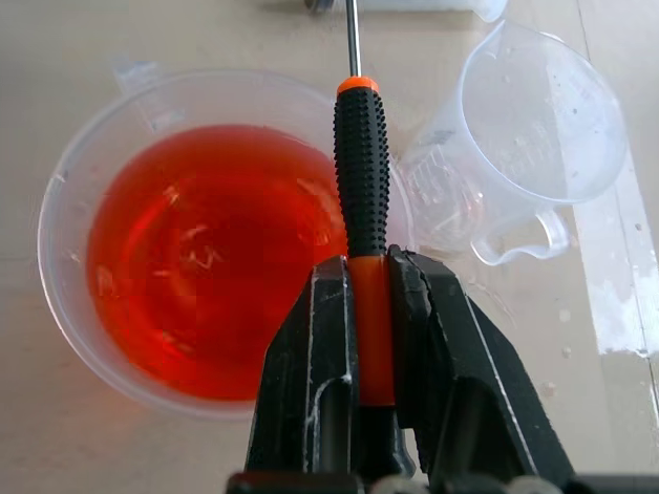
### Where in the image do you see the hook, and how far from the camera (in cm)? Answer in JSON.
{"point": null, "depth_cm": null}

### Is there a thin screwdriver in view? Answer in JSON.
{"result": true}

